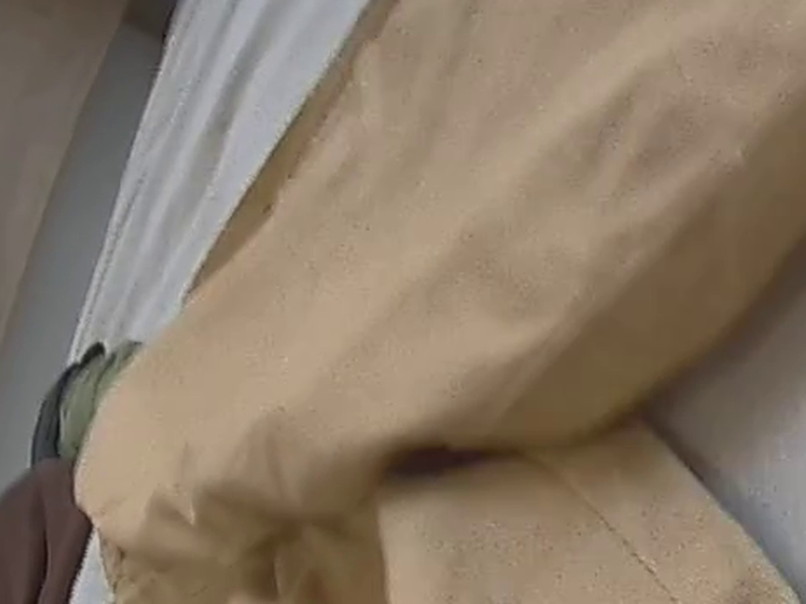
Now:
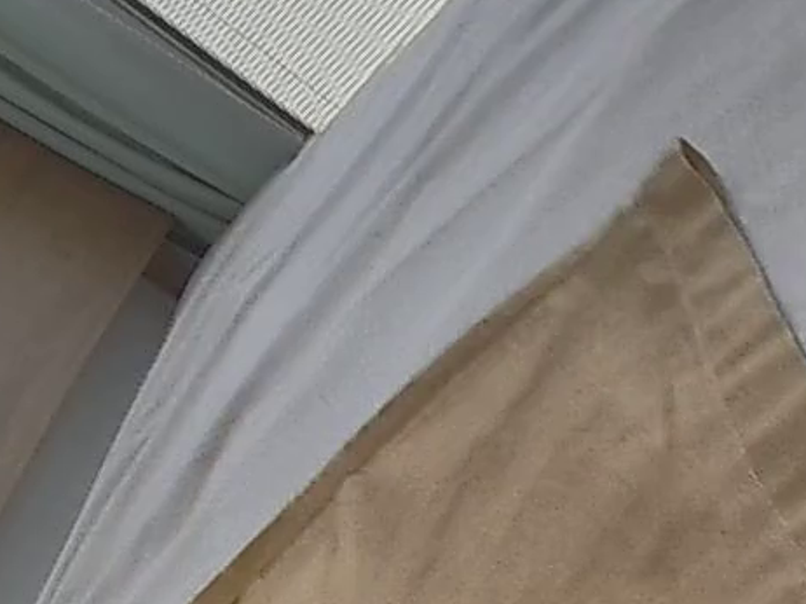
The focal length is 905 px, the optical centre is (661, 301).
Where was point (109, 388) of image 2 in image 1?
[111, 132]
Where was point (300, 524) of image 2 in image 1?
[322, 107]
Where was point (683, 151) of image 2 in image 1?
out of view
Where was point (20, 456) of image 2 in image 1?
[35, 209]
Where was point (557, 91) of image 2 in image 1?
out of view
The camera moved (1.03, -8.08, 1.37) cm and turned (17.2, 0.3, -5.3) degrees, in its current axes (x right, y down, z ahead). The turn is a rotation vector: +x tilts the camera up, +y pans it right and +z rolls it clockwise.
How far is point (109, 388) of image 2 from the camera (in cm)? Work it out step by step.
In image 1: (111, 132)
Lens distortion: too large to triangulate
Depth by eye ≈ 117.7 cm
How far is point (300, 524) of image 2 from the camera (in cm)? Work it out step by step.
In image 1: (322, 107)
Lens distortion: too large to triangulate
Depth by eye ≈ 37.9 cm
